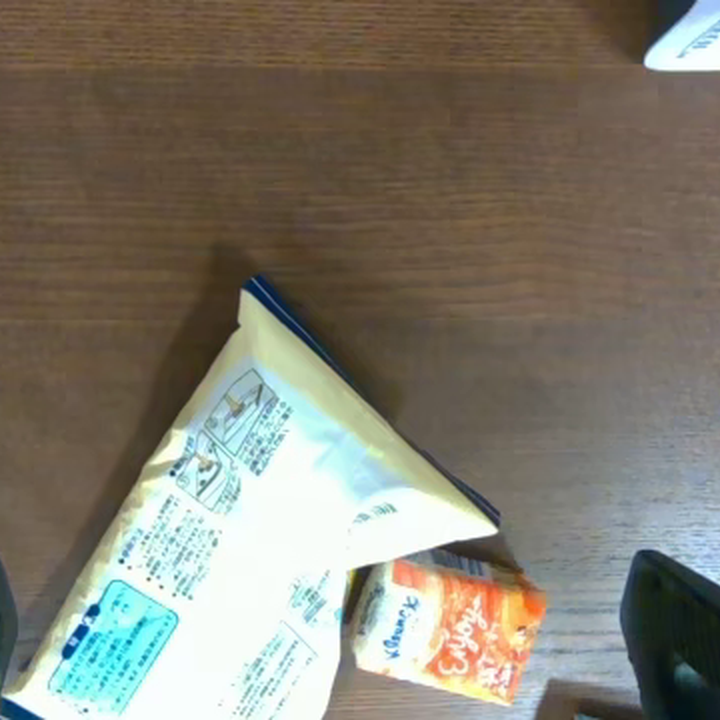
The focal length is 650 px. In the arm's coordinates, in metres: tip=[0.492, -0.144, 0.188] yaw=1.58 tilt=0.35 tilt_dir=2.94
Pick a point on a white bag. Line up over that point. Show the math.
White bag: at (289, 493)
Where the gripper would land: (290, 409)
Error right in the picture: about 0.000 m
Error up in the picture: about -0.030 m
Picture right, in the arm's axes = (cos(yaw), sin(yaw)) = (cos(1.58), sin(1.58)) = (-0.009, 1.000)
Picture up, in the arm's axes = (-sin(yaw), cos(yaw)) = (-1.000, -0.009)
Move = error right * picture right + error up * picture up = 0.000 * (-0.009, 1.000) + (-0.030) * (-1.000, -0.009) = (0.030, 0.000) m
Target = tip + move = (0.492, -0.144) + (0.030, 0.000) = (0.522, -0.144) m
Length of the move = sqrt(0.030^2 + 0.000^2) = 0.030 m
Already lined up (within 0.02 m)? 0.030 >= 0.02, so no
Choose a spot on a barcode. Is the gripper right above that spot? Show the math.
Barcode: at (475, 571)
Where the gripper would land: (290, 409)
Error right in the picture: about 0.082 m
Error up in the picture: about -0.079 m
Picture right, in the arm's axes = (cos(yaw), sin(yaw)) = (cos(1.58), sin(1.58)) = (-0.009, 1.000)
Picture up, in the arm's axes = (-sin(yaw), cos(yaw)) = (-1.000, -0.009)
Move = error right * picture right + error up * picture up = 0.082 * (-0.009, 1.000) + (-0.079) * (-1.000, -0.009) = (0.078, 0.083) m
Target = tip + move = (0.492, -0.144) + (0.078, 0.083) = (0.570, -0.061) m
Length of the move = sqrt(0.078^2 + 0.083^2) = 0.114 m
Lined up (within 0.02 m)? 0.114 >= 0.02, so no
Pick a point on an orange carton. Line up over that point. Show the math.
Orange carton: at (449, 619)
Where the gripper would land: (290, 409)
Error right in the picture: about 0.069 m
Error up in the picture: about -0.097 m
Picture right, in the arm's axes = (cos(yaw), sin(yaw)) = (cos(1.58), sin(1.58)) = (-0.009, 1.000)
Picture up, in the arm's axes = (-sin(yaw), cos(yaw)) = (-1.000, -0.009)
Move = error right * picture right + error up * picture up = 0.069 * (-0.009, 1.000) + (-0.097) * (-1.000, -0.009) = (0.096, 0.070) m
Target = tip + move = (0.492, -0.144) + (0.096, 0.070) = (0.588, -0.074) m
Length of the move = sqrt(0.096^2 + 0.070^2) = 0.119 m
Already lined up (within 0.02 m)? 0.119 >= 0.02, so no
